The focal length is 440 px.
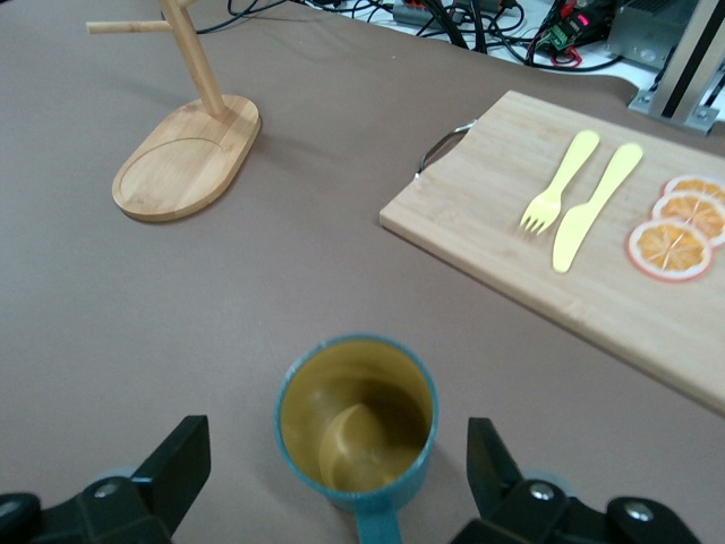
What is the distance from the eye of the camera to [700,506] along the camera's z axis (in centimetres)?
25.9

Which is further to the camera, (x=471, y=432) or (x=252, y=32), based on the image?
(x=252, y=32)

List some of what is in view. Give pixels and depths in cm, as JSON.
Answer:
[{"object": "cup", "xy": [357, 421], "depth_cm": 30.4}]

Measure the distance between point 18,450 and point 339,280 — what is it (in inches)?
10.76

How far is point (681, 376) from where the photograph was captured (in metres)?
0.294

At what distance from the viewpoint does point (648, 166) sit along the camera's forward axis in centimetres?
40.7

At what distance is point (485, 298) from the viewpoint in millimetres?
360

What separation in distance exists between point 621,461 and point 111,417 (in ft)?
1.183

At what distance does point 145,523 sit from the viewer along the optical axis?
8.8 cm

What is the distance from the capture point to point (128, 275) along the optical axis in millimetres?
415

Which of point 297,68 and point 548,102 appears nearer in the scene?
point 548,102

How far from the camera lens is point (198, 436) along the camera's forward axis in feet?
0.468

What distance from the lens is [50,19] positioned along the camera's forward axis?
0.819 meters

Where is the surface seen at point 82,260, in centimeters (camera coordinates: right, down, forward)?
(-28.3, -1.7, 43.4)

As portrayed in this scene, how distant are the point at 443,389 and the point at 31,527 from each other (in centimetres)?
25.8

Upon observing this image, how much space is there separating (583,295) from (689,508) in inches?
5.78

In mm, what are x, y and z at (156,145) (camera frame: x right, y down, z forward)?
(-249, -156, 520)

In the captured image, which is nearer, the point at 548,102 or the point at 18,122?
the point at 548,102
